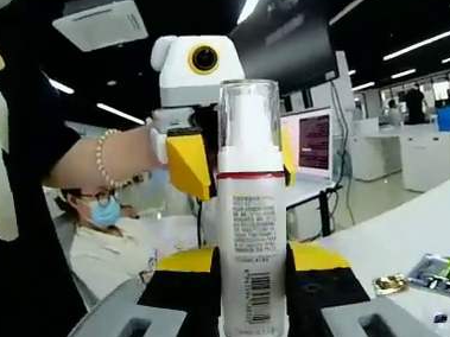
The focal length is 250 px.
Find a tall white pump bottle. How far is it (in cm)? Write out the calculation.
Position in the image: (251, 242)
Opposite edges: (219, 211), (285, 211)
Size in pixels = 285 - 219 = 66 px
Actual size ≈ 2.7 cm
Distance from the camera = focal length · actual size / size in pixels = 250 · 2.7 / 66 = 10.2 cm
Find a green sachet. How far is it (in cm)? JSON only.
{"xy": [448, 273], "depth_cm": 31.8}
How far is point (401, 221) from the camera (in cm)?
62.4
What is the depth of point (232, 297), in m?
0.091
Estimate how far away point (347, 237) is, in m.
0.627
